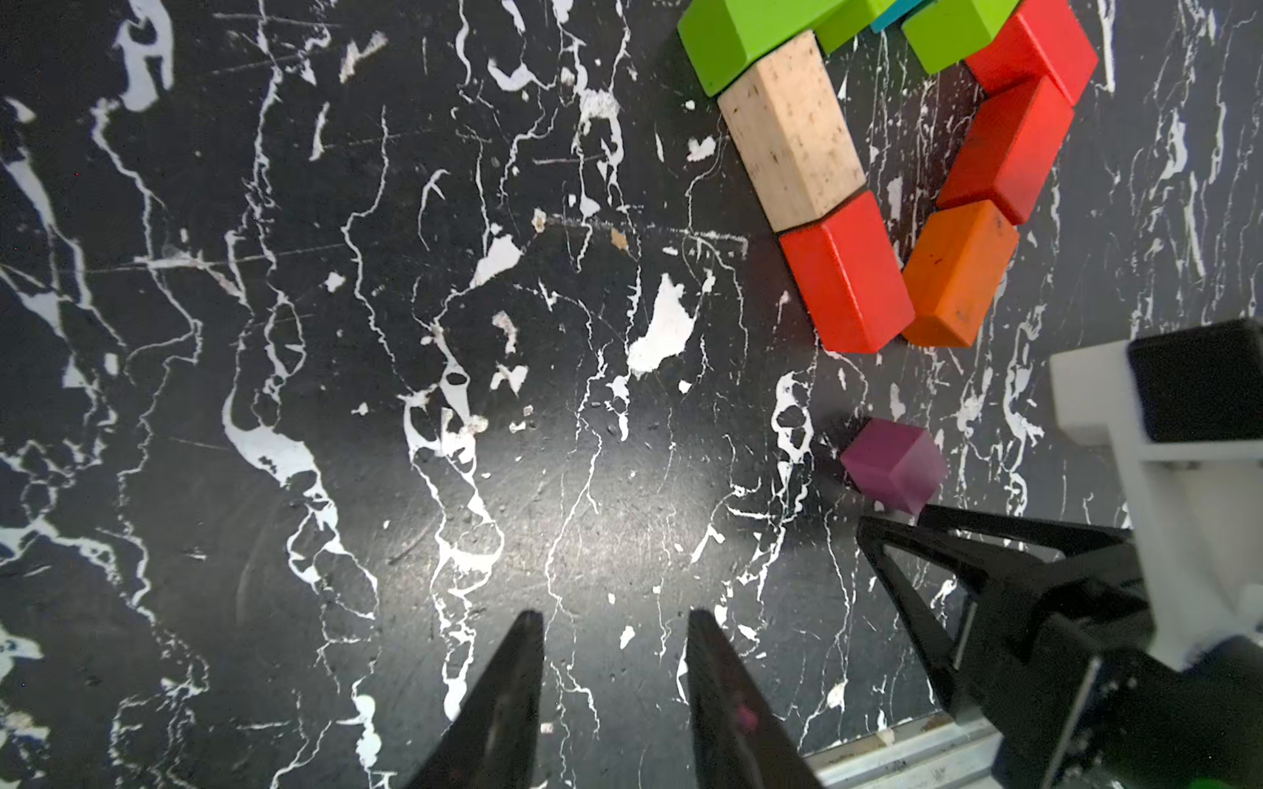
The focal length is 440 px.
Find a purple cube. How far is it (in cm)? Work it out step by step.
Pixel: (892, 458)
Edge pixels: (869, 497), (923, 429)
Apparent span = sqrt((923 - 869)^2 + (497 - 429)^2) = 87 px
Real span ≈ 4.0 cm
Distance = focal length * real span / apparent span = 440 * 4.0 / 87 = 20.2 cm
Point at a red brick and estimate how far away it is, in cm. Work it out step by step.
Pixel: (839, 253)
Edge pixels: (826, 217), (879, 349)
Apparent span = sqrt((879 - 826)^2 + (349 - 217)^2) = 142 px
Real span ≈ 5.9 cm
Distance = focal length * real span / apparent span = 440 * 5.9 / 142 = 18.3 cm
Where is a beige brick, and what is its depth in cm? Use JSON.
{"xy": [783, 113], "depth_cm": 16.6}
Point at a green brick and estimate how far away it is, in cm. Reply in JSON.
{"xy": [949, 28], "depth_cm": 20.2}
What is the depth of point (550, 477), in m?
0.182
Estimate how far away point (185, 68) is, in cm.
13.3
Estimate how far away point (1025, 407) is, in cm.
27.4
